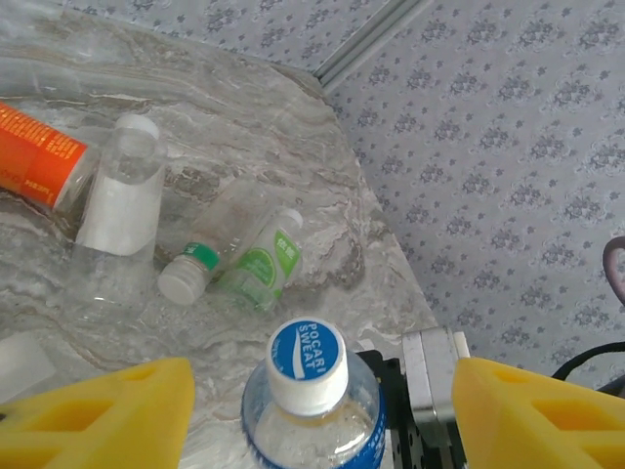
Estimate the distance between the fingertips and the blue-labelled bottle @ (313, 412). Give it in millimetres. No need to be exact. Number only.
68

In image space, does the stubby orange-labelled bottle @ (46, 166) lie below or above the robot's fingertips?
above

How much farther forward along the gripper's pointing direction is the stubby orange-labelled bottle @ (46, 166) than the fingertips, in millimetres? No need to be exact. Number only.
206

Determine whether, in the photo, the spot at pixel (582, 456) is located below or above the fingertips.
below

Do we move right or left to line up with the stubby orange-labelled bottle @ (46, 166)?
left

